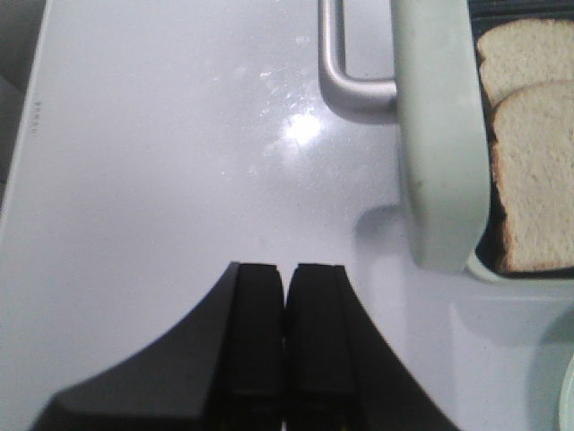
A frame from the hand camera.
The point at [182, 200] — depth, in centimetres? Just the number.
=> 44.2
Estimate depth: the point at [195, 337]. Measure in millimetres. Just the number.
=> 81
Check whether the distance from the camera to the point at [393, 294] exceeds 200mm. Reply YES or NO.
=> YES.
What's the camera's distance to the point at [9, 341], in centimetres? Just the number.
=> 40.9
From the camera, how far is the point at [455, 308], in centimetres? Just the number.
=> 38.4
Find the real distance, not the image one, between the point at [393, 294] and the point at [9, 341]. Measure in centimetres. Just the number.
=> 35.2
